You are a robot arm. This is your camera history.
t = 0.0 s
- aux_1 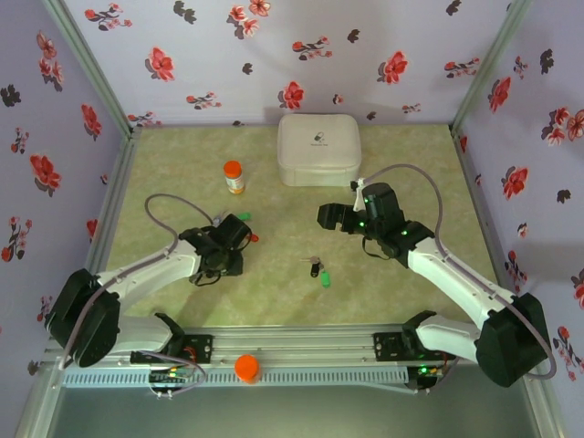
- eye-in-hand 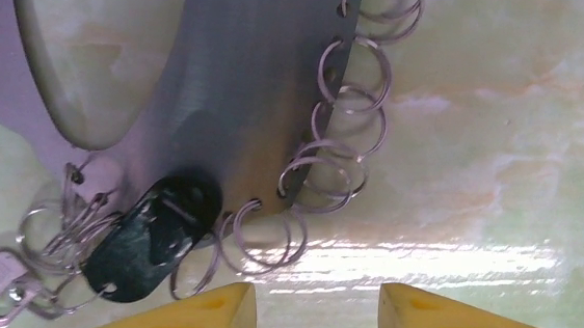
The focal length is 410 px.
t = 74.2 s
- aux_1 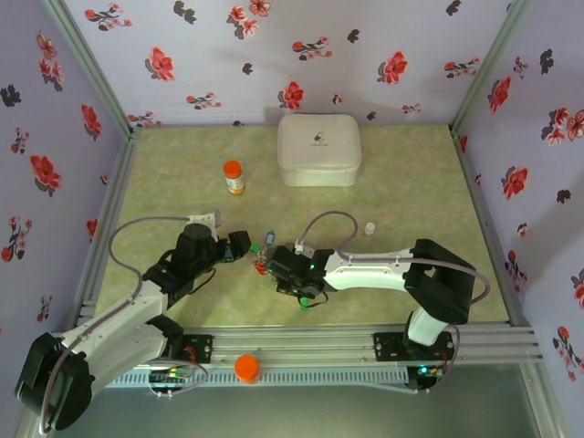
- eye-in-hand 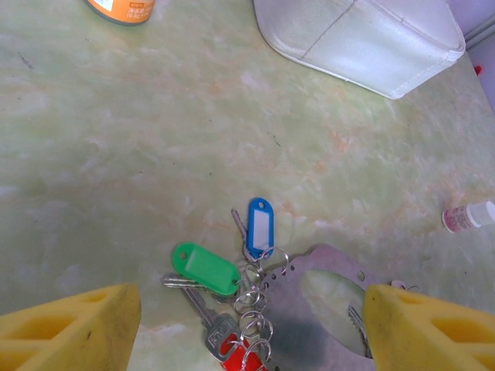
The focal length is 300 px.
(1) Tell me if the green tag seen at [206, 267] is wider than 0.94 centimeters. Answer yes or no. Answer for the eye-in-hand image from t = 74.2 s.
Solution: Yes
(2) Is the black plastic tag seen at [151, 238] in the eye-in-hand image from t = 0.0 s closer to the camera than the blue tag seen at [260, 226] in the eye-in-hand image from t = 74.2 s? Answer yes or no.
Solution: Yes
